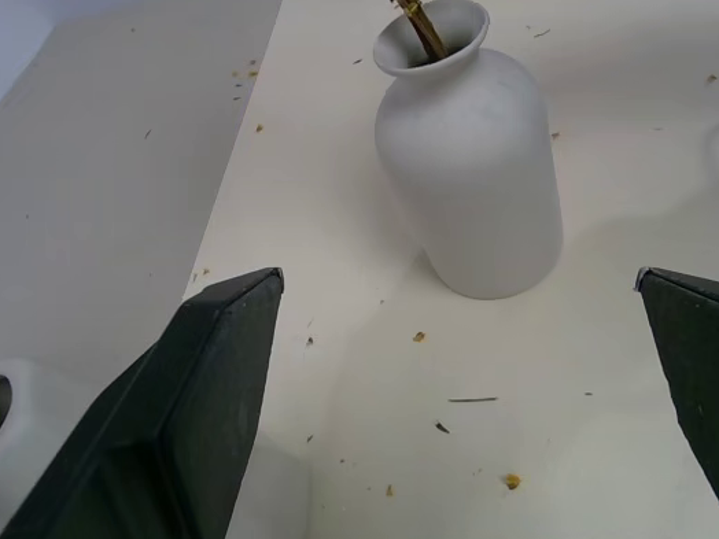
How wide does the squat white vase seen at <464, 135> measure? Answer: Around 7.5 cm, I'd say.
